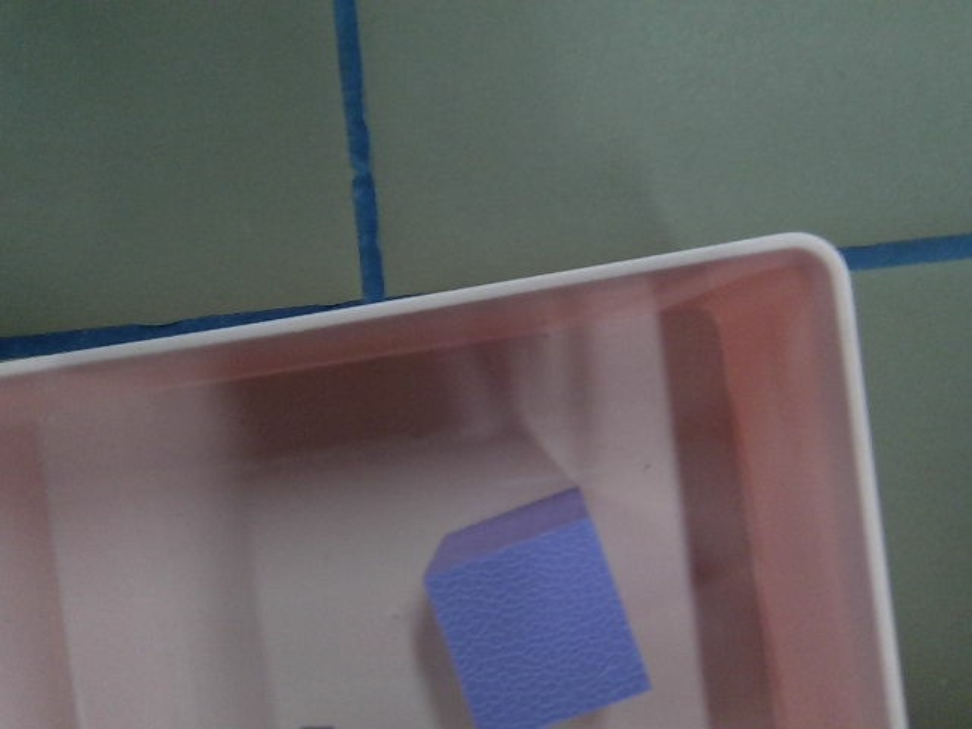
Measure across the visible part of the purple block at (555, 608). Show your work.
Physical span ≈ 6.0 cm
Edges: (449, 648), (614, 587)
Apparent span = √((614 - 449)² + (648 - 587)²) = 176 px
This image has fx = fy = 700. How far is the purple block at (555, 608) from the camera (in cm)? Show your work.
Distance from the camera = focal length · physical span / apparent span = 700 · 6.0 / 176 = 23.9 cm
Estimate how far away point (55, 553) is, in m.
0.315
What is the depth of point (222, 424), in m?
0.311
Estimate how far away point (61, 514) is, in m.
0.315
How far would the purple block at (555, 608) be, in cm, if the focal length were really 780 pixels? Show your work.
Distance from the camera = focal length · physical span / apparent span = 780 · 6.0 / 176 = 26.6 cm
